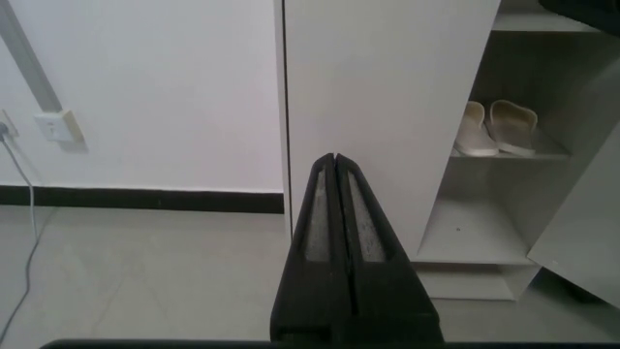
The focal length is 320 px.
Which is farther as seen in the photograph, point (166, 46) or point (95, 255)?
point (95, 255)

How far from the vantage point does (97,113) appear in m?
0.809

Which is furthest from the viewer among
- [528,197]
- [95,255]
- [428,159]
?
[95,255]

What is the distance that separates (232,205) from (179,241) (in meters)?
0.178

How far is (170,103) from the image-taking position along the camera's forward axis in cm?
78.5

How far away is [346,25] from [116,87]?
2.075 feet

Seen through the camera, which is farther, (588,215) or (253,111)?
(253,111)

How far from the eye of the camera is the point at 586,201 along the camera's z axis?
54.9 centimetres

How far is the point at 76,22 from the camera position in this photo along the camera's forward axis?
683 mm

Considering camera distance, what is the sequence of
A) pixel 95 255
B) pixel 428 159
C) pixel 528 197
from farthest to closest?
pixel 95 255, pixel 528 197, pixel 428 159

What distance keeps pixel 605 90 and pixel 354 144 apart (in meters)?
0.430

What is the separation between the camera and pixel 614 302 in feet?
1.938

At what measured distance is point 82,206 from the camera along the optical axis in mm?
982

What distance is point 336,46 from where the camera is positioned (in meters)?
0.408

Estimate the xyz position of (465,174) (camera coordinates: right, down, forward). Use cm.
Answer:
(43.3, -1.2, 86.9)

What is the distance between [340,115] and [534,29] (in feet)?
1.003

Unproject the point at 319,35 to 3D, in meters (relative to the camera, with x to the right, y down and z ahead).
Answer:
(0.014, -0.181, 0.400)

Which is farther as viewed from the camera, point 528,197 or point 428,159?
point 528,197

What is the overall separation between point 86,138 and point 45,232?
0.323 m

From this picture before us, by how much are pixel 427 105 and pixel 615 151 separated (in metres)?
0.317

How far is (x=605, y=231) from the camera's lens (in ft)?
1.819

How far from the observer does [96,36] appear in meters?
0.698

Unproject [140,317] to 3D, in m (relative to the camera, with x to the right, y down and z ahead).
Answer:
(-0.386, 0.321, 0.728)
